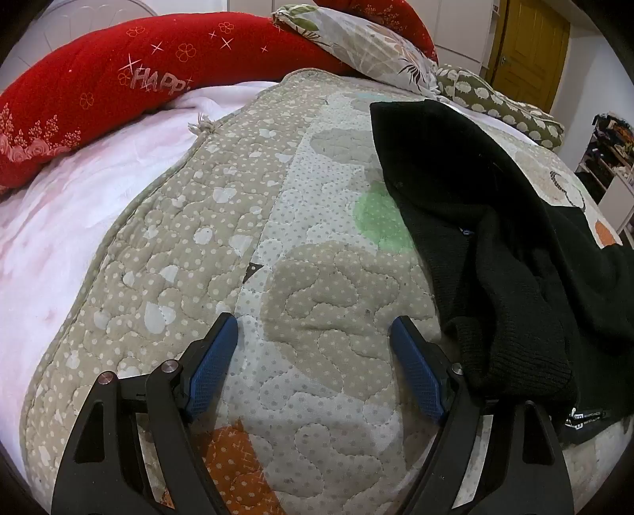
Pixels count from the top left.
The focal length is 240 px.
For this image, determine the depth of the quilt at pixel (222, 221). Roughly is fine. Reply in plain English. The quilt at pixel (222, 221) lies at roughly 6in from the camera.
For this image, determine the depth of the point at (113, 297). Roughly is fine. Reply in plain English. The point at (113, 297) lies at roughly 4in from the camera.
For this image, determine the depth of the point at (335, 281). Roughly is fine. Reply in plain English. The point at (335, 281) lies at roughly 5in from the camera.
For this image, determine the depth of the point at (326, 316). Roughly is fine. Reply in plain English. The point at (326, 316) lies at roughly 5in from the camera.
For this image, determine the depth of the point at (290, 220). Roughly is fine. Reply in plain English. The point at (290, 220) lies at roughly 6in from the camera.
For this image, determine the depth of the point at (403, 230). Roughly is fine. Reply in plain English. The point at (403, 230) lies at roughly 6in from the camera.
